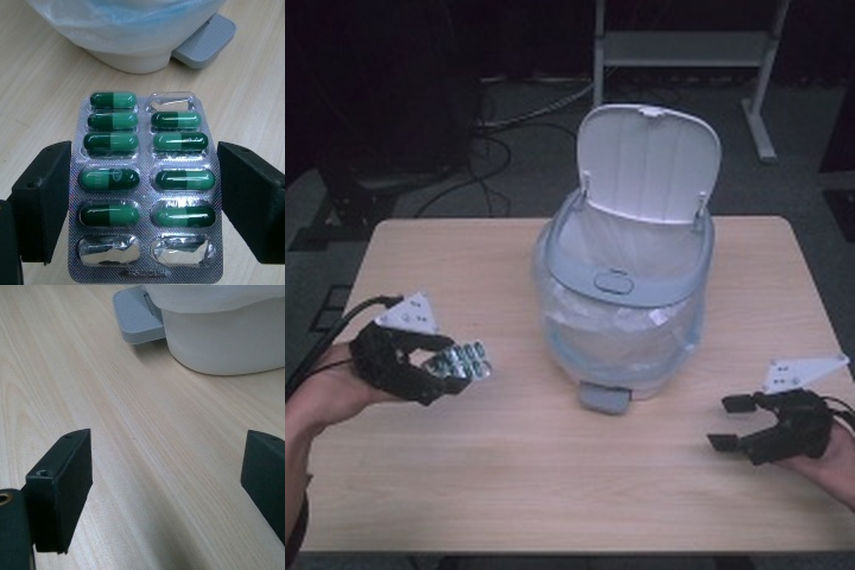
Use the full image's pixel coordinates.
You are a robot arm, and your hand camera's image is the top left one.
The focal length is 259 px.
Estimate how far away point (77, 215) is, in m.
0.082
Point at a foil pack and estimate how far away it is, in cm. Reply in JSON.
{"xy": [145, 183], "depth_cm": 8.4}
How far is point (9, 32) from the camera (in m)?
0.316
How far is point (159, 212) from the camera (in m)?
0.080
